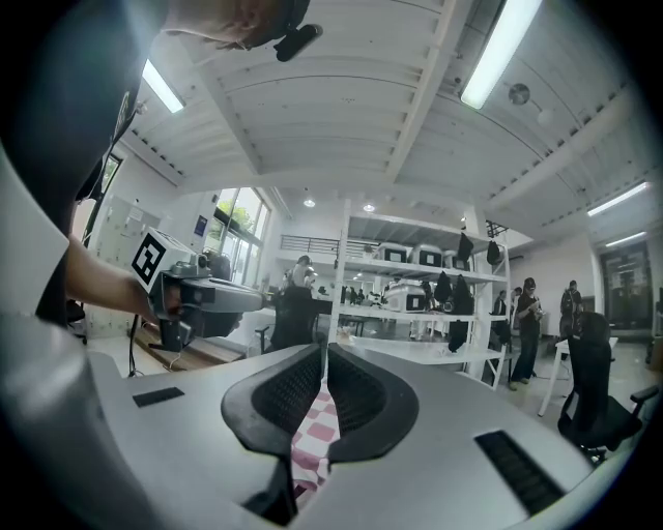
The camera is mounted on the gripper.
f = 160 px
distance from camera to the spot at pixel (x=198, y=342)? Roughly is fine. ~5 ft
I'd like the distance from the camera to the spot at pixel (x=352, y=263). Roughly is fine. ~4 ft
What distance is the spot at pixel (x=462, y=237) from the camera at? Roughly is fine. ~4 ft
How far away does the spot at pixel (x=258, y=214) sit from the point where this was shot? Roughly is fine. ~20 ft
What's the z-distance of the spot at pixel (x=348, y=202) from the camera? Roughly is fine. ~5 ft
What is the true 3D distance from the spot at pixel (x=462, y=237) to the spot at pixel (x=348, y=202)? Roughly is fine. ~4 ft
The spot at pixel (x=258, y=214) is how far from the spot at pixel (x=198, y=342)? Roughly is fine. ~18 ft
